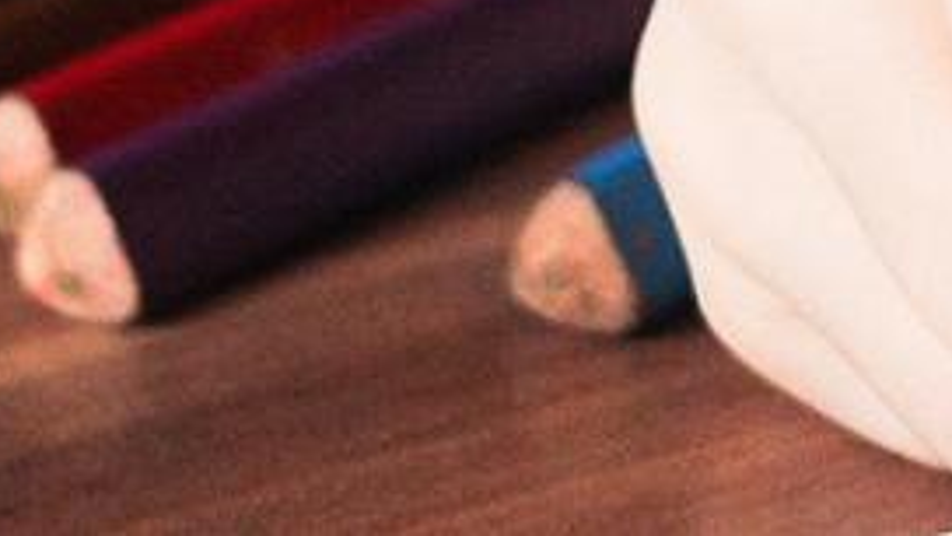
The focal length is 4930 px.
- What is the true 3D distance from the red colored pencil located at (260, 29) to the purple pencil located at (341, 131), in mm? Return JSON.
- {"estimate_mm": 13}
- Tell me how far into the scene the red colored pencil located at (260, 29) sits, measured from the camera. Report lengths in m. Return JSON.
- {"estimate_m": 0.319}
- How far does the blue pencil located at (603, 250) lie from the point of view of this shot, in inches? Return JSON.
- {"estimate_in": 11.5}
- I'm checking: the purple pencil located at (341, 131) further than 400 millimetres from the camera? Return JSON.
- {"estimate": false}
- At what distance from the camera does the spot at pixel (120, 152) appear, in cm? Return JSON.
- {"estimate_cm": 30.0}
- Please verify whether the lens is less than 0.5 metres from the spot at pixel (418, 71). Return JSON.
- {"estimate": true}
